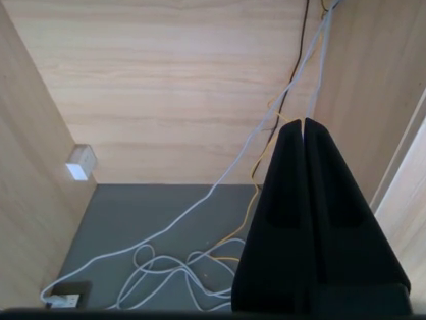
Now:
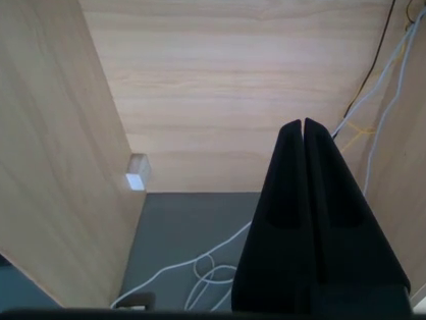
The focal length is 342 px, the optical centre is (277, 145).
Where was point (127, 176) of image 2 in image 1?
[68, 167]
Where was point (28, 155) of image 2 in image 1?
out of view
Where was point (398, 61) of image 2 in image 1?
[322, 51]
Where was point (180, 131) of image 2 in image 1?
[120, 122]
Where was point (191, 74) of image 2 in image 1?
[120, 65]
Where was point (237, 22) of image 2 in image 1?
[157, 12]
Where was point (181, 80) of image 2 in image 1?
[112, 70]
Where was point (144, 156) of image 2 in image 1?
[87, 147]
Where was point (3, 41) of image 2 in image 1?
out of view
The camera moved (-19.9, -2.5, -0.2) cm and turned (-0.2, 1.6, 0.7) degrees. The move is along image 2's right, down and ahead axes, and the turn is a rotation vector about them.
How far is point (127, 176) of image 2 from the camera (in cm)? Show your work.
In image 1: (68, 167)
Lens distortion: small
Corrected for the turn = (68, 167) rotated by (0.2, -1.6, -0.7) degrees = (55, 169)
Shift in x = 55 - 127 = -72 px
Pixels from centre = 55 - 277 = -222 px
Depth = (focal length * move right - pixels from centre * move ahead) / shift = (342 * (-19.9) - (-222) * (-0.2)) / (-72) = (-6805.8 - 44.4) / (-72) = -6850.2 / (-72) = 95.1 cm
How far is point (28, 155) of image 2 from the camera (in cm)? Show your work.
In image 1: out of view, so can't triangulate
Estimated depth ~ 55.1 cm
